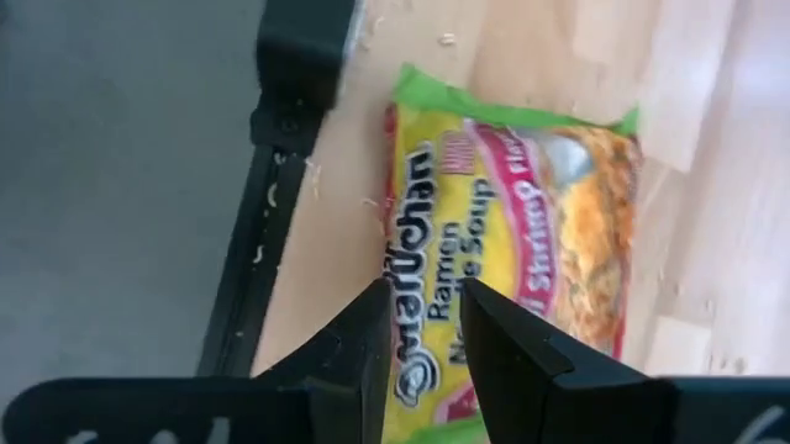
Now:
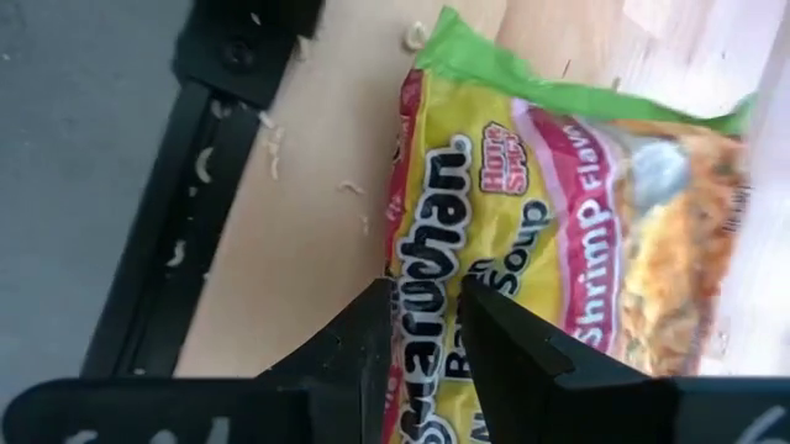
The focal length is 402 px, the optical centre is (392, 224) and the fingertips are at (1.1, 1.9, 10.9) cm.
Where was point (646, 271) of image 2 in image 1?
[575, 234]
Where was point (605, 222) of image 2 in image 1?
[537, 196]
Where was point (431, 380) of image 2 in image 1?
[415, 321]
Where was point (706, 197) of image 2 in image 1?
[608, 178]
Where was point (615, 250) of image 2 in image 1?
[548, 217]
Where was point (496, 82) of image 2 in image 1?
[451, 107]
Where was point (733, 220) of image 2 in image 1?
[631, 193]
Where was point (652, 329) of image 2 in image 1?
[587, 278]
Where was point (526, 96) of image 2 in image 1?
[472, 116]
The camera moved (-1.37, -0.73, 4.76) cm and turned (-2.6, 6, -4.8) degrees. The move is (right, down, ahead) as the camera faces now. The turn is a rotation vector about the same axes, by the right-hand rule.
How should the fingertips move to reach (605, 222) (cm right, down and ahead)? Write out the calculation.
In image 1: (537, 196)
Lens distortion: small
Corrected for the turn = (537, 196) rotated by (2.6, -6, 4.8) degrees = (494, 189)
Shift in x = 494 - 605 = -111 px
Pixels from centre = 494 - 392 = 102 px
Depth = (focal length * move right - pixels from centre * move ahead) / shift = (402 * (-1.37) - 102 * 4.76) / (-111) = (-550.74 - 485.52) / (-111) = -1036.26 / (-111) = 9.3 cm
Right of the camera = (x - centre x) * depth / focal length = (605 - 392) * 9.3 / 402 = 4.9 cm
Down from the camera = (y - centre y) * depth / focal length = (222 - 224) * 9.3 / 402 = 0.0 cm
From the fingertips = (right, down, depth) - fingertips = (4.9, 0.0, 9.3) - (1.1, 1.9, 10.9) = (3.8, -1.9, -1.6) cm
Between the fingers? no
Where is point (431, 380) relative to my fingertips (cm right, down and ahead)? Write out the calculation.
In image 1: (415, 321)
Lens distortion: small
Corrected for the turn = (415, 321) rotated by (2.6, -6, 4.8) degrees = (366, 302)
Shift in y = 302 - 380 = -78 px
Pixels from centre = 302 - 224 = 78 px
Depth = (focal length * move down - pixels from centre * move ahead) / shift = (402 * (-0.73) - 78 * 4.76) / (-78) = (-293.46 - 371.28) / (-78) = -664.74 / (-78) = 8.5 cm
Right of the camera = (x - centre x) * depth / focal length = (431 - 392) * 8.5 / 402 = 0.8 cm
Down from the camera = (y - centre y) * depth / focal length = (380 - 224) * 8.5 / 402 = 3.3 cm
From the fingertips = (right, down, depth) - fingertips = (0.8, 3.3, 8.5) - (1.1, 1.9, 10.9) = (-0.3, 1.4, -2.4) cm
Between the fingers? maybe
